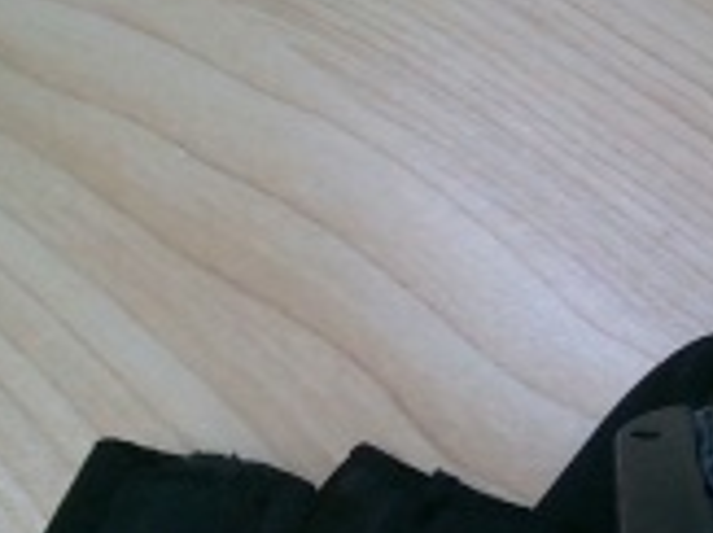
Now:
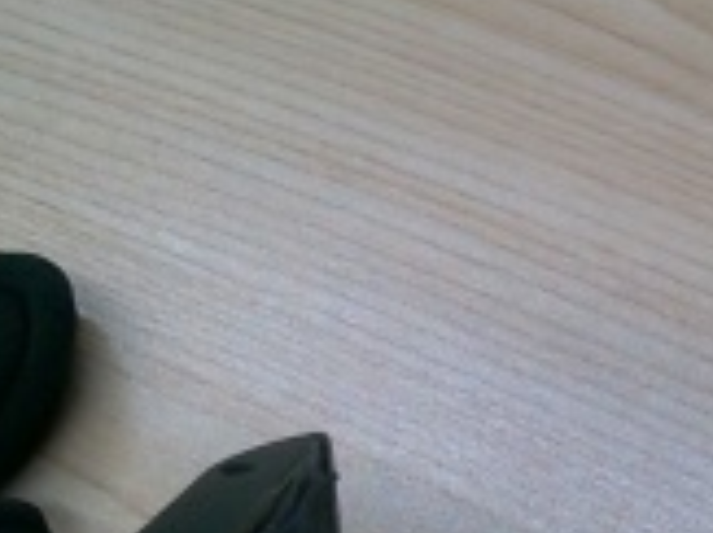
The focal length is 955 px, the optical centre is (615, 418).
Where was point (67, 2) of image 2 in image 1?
out of view
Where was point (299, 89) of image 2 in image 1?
out of view
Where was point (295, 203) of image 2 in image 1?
out of view
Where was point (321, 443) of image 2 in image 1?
on the gripper
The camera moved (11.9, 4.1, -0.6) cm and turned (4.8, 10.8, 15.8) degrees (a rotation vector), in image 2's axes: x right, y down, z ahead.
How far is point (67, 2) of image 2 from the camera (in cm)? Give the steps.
Match in image 1: out of view, so can't triangulate
Estimated depth ≈ 15.4 cm
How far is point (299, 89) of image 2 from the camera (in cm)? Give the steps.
Match in image 1: out of view, so can't triangulate
Estimated depth ≈ 14.4 cm
